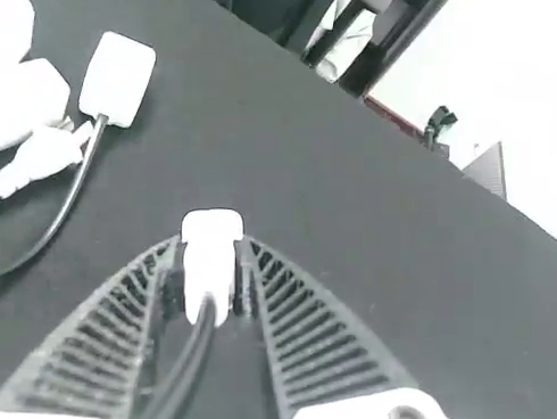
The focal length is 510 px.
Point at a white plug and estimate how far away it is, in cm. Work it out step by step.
Location: (210, 277)
Edge pixels: (183, 267), (234, 267)
Size in the image = 234 - 183 = 51 px
Real size ≈ 1.2 cm
Distance = focal length × real size / size in the image = 510 × 1.2 / 51 = 12.0 cm
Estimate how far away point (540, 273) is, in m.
0.366
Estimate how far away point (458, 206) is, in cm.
37.2
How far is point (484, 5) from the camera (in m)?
1.061
